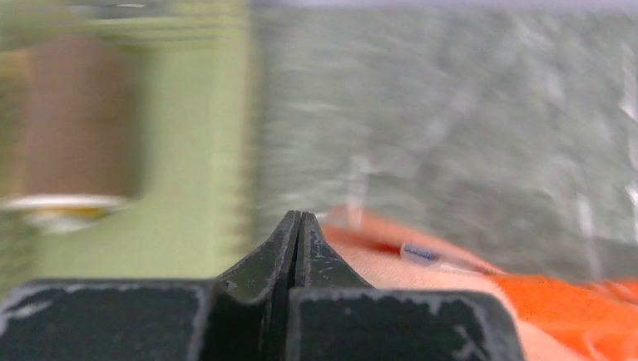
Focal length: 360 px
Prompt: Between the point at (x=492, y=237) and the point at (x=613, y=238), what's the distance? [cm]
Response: 9.0

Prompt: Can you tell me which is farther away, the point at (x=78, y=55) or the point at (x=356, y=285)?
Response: point at (x=78, y=55)

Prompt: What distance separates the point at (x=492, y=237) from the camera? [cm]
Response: 28.6

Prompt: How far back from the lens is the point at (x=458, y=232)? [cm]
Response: 28.9

